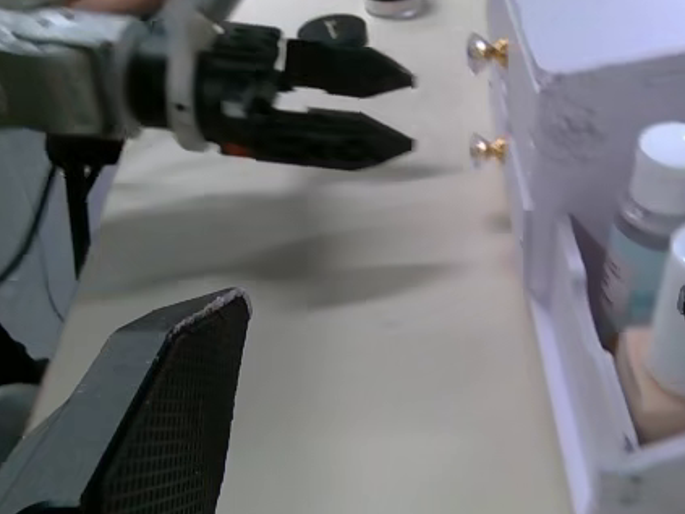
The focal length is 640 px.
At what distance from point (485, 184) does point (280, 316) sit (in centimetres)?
13.6

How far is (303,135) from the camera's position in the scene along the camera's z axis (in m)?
0.31

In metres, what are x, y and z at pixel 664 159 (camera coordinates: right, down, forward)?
(0.096, -0.029, 0.180)

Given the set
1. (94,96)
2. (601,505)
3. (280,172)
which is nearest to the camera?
(601,505)

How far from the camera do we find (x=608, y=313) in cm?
22.4

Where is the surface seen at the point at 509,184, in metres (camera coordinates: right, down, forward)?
(0.084, -0.037, 0.314)

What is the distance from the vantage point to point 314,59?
36.8 centimetres

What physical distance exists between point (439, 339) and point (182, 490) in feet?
0.73

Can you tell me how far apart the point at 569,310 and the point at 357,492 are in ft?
0.35

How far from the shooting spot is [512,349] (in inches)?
10.99

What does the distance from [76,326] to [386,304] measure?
0.16m

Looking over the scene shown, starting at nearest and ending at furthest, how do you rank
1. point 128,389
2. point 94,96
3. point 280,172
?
point 128,389, point 94,96, point 280,172

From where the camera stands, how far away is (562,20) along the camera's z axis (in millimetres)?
233

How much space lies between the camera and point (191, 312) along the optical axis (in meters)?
0.09

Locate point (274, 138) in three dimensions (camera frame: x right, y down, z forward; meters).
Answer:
(-0.032, -0.057, 0.311)

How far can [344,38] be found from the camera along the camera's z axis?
45.9 centimetres

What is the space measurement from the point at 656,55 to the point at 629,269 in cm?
7.2

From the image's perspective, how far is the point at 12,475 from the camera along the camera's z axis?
6.2 centimetres

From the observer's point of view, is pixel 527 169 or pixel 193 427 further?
pixel 527 169

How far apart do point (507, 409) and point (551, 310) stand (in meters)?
0.04

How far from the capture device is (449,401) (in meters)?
0.27

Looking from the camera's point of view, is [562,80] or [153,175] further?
[153,175]

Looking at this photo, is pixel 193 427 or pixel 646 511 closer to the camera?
pixel 193 427
